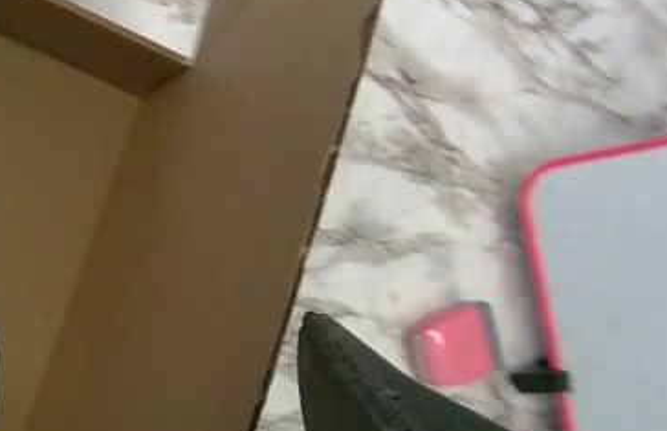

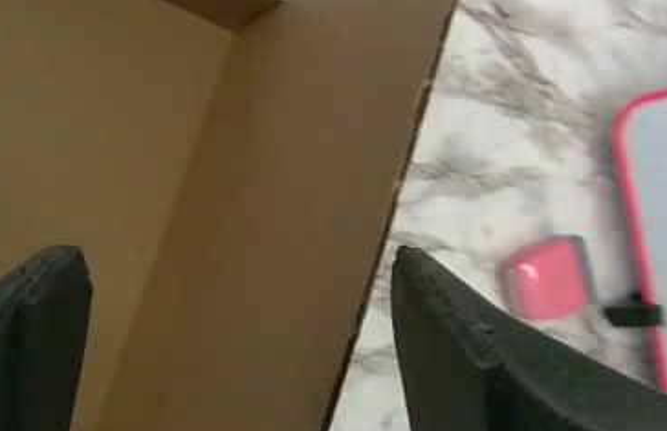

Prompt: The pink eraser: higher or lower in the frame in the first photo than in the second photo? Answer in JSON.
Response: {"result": "lower"}

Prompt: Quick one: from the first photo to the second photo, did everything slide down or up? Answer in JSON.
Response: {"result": "up"}

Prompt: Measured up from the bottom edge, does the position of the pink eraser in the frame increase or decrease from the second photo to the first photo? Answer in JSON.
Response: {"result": "decrease"}

